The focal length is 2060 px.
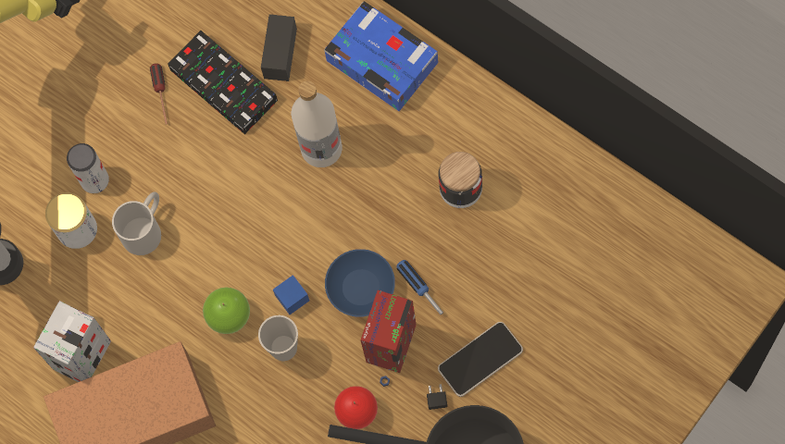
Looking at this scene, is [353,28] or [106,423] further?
[353,28]

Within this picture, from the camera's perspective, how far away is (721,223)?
3697mm

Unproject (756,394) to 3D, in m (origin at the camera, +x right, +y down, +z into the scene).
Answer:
(0.800, 0.379, 4.529)

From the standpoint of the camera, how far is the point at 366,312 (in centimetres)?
366.0

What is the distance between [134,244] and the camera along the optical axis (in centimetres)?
366.7

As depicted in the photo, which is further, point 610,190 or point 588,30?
point 588,30

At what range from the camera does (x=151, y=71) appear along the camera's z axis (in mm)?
3820

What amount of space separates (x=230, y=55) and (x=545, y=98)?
58.4 cm

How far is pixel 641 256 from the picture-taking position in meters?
3.686

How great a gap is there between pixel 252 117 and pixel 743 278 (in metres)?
0.933

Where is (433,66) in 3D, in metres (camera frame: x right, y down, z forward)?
(0.076, -0.288, 3.802)

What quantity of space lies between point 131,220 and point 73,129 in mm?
215

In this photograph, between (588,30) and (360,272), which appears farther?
(588,30)

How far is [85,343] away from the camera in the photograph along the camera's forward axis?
3.547 m

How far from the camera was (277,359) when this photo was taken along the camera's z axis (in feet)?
11.986

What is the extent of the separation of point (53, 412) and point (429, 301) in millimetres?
687

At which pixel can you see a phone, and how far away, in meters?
(479, 359), 3.636 meters

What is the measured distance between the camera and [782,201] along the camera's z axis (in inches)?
134.10
